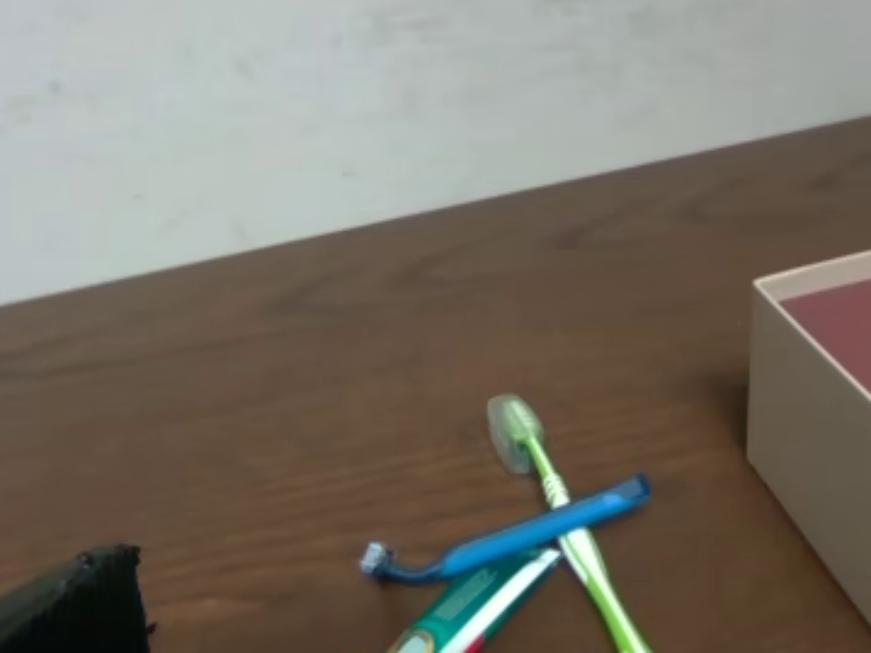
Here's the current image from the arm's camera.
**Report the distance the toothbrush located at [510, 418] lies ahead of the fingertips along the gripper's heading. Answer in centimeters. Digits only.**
23.6

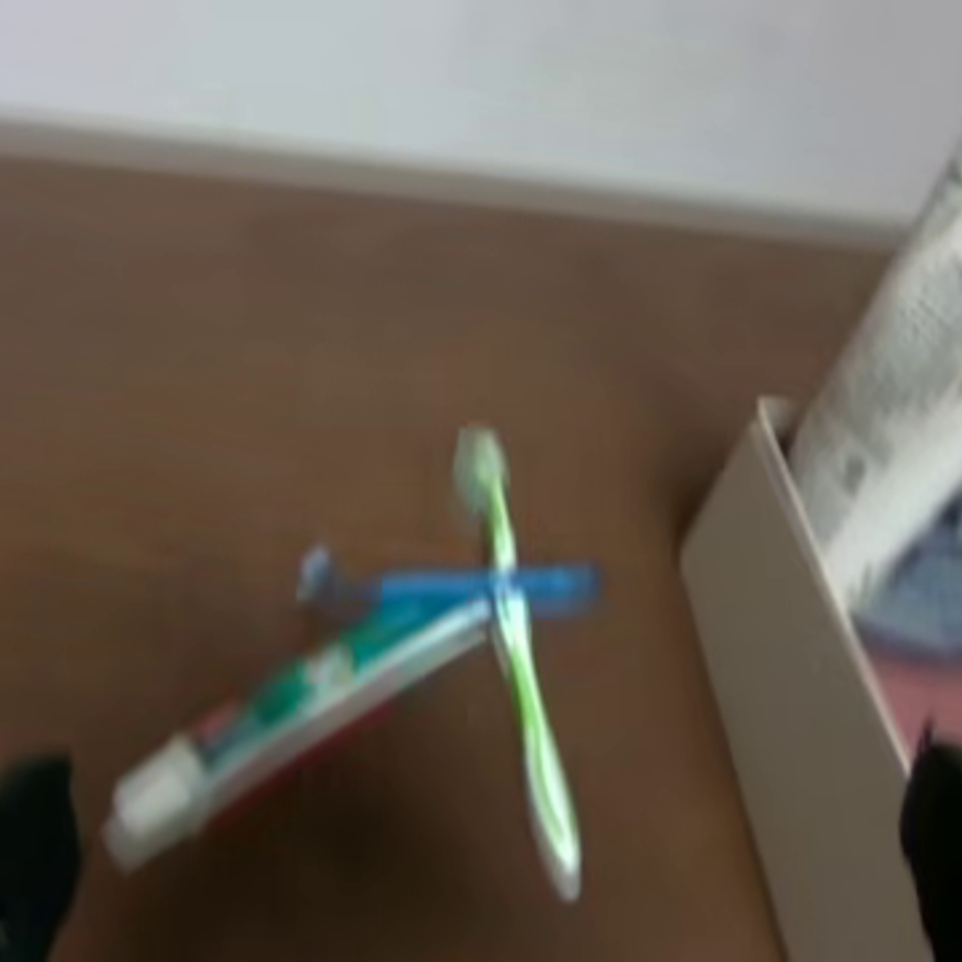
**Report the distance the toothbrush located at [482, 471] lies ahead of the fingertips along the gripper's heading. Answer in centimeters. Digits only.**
27.2

